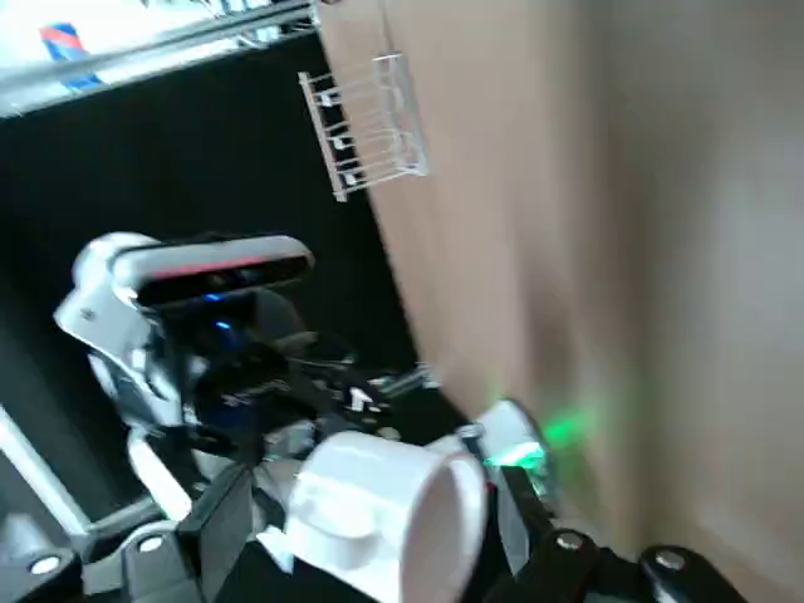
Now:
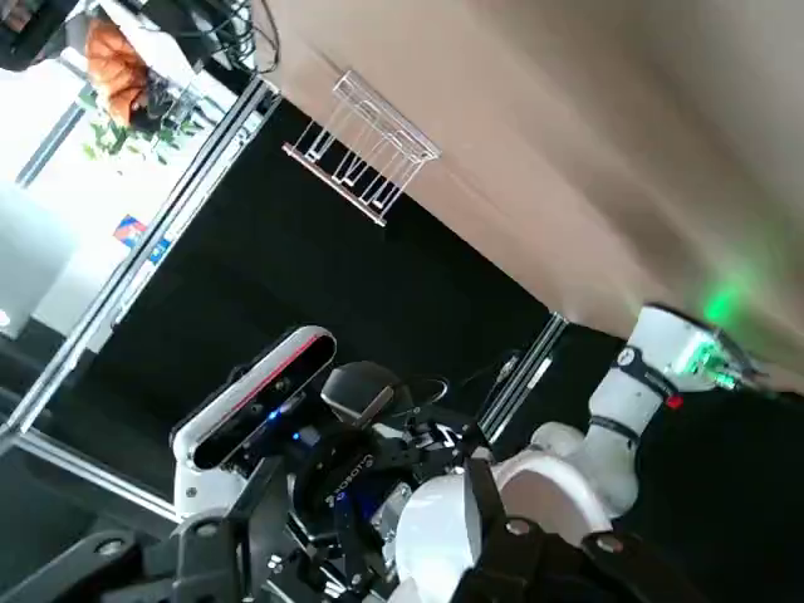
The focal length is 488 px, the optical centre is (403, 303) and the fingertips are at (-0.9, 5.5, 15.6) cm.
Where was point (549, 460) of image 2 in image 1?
[467, 466]
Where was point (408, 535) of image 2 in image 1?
[327, 473]
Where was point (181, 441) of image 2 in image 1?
[130, 265]
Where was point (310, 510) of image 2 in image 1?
[205, 398]
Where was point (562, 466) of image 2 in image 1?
[473, 475]
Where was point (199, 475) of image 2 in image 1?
[116, 304]
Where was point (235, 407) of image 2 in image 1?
[199, 262]
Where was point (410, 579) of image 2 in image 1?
[309, 502]
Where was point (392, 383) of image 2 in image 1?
[315, 331]
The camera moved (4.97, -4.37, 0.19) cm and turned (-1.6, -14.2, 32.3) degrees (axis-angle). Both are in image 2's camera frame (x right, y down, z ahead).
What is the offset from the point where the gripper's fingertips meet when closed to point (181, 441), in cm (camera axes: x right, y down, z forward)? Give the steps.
Match in image 1: (130, 265)
Lens distortion: small
Without the rotation = (130, 265) rotated by (1.6, 14.2, -32.3) degrees = (283, 362)
Disparity in x = 283 - 181 = 102 px
Pixels from centre = 283 - 403 = -120 px
Depth = (focal length * move right - pixels from centre * move ahead) / disparity = (488 * 4.97 - (-120) * 0.19) / 102 = (2425.36 - (-22.8)) / 102 = 2448.16 / 102 = 24.0 cm
Right of the camera = (x - centre x) * depth / focal length = (181 - 403) * 24.0 / 488 = -10.9 cm
Down from the camera = (y - centre y) * depth / focal length = (441 - 303) * 24.0 / 488 = 6.8 cm
Offset = (right, down, depth) - fingertips = (-10.9, 6.8, 24.0) - (-0.9, 5.5, 15.6) = (-10.0, 1.3, 8.4) cm
Is that point where the fingertips would close? no
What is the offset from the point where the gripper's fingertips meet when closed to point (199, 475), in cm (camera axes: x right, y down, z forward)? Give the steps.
Match in image 1: (116, 304)
Lens distortion: small
Without the rotation = (116, 304) rotated by (1.6, 14.2, -32.3) degrees = (291, 398)
Disparity in x = 291 - 199 = 92 px
Pixels from centre = 291 - 403 = -112 px
Depth = (focal length * move right - pixels from centre * move ahead) / disparity = (488 * 4.97 - (-112) * 0.19) / 92 = (2425.36 - (-21.28)) / 92 = 2446.64 / 92 = 26.6 cm
Right of the camera ~ -11.3 cm
Down from the camera ~ 9.5 cm
Offset = (right, down, depth) - fingertips = (-11.3, 9.5, 26.6) - (-0.9, 5.5, 15.6) = (-10.4, 4.0, 11.0) cm
Is that point where the fingertips would close? no
